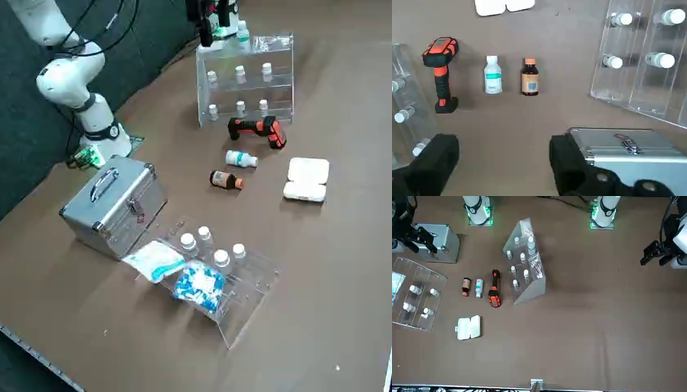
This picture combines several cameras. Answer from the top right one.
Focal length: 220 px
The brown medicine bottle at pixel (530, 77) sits 56.2 centimetres from the camera.
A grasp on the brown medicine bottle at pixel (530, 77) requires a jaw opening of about 4.6 centimetres.
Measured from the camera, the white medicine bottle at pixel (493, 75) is 56.1 centimetres away.
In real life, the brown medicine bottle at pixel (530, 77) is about 9.8 centimetres long.
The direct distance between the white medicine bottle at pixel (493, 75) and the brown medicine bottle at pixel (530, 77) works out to 9.6 centimetres.
